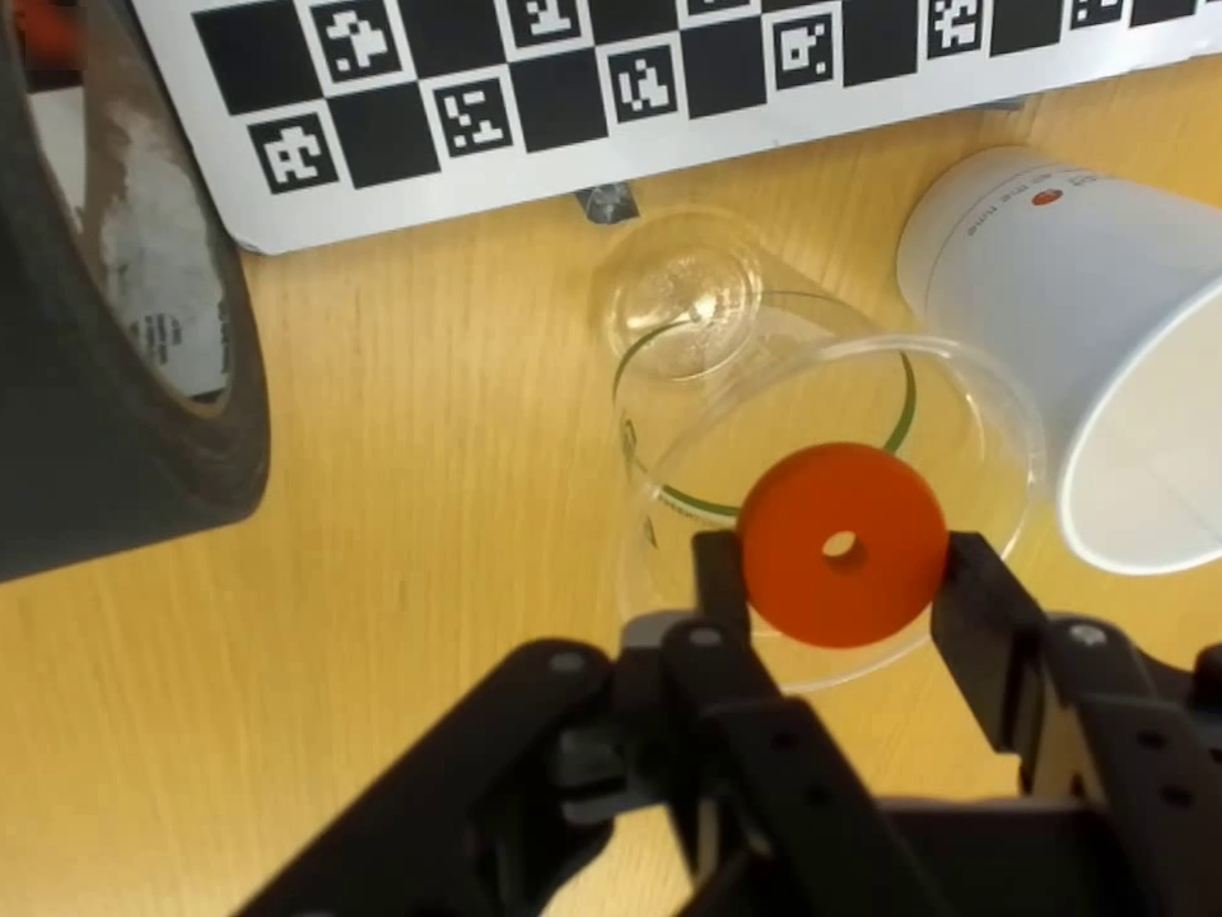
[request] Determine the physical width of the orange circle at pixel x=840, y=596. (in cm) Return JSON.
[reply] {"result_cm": 3.6}
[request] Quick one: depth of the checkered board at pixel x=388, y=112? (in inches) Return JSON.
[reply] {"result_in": 8.0}
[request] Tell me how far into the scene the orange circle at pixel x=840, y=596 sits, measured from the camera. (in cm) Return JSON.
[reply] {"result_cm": 16.0}
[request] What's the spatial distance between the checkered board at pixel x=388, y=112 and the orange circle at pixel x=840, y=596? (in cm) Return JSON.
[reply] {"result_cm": 14.1}
